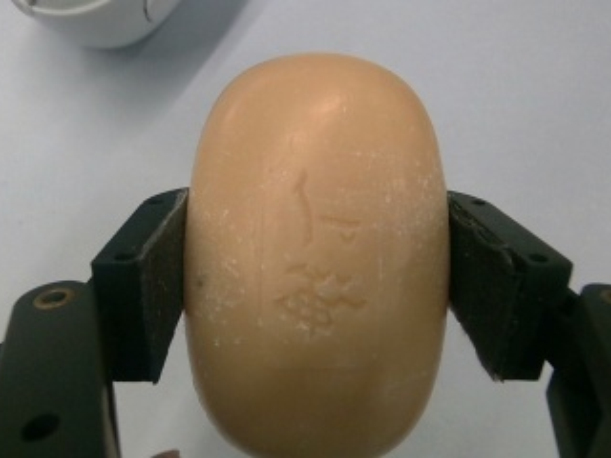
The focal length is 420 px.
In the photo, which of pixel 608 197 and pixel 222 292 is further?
pixel 608 197

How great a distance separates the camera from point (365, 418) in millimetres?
80

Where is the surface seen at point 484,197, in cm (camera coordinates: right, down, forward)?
(8.5, -1.5, 20.1)

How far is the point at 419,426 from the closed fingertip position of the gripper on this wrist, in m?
0.126

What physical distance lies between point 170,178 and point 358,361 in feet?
0.496

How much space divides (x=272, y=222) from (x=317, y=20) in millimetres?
177

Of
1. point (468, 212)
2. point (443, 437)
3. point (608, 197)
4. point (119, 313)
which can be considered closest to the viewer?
point (119, 313)

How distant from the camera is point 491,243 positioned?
0.267 feet

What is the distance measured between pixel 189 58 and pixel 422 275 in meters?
0.181

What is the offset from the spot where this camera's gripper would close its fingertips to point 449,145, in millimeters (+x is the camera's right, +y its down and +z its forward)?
(70, -36, 97)

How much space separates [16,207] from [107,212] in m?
0.046

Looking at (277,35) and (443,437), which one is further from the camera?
(277,35)

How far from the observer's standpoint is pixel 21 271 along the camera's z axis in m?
0.188

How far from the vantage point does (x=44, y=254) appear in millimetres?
190

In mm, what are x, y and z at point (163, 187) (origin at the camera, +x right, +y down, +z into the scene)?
(-69, -20, 197)

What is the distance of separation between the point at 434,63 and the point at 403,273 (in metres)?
0.169

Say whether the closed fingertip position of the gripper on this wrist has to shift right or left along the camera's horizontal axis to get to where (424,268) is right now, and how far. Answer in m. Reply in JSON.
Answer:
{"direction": "right", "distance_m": 0.024}

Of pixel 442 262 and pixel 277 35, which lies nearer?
pixel 442 262

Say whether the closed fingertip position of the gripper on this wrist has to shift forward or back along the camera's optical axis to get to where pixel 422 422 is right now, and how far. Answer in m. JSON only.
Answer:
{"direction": "forward", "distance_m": 0.073}

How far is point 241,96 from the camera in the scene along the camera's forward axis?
8.5cm

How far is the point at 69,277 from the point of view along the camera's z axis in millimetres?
188

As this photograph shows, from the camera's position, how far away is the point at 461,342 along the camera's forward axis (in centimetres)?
18.8

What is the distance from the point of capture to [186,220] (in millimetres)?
90

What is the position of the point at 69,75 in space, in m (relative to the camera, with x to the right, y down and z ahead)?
(-0.122, -0.079, 0.207)

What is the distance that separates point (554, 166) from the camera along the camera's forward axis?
0.670 ft

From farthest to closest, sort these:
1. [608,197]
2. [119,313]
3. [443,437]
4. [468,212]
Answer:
[608,197] > [443,437] > [468,212] > [119,313]
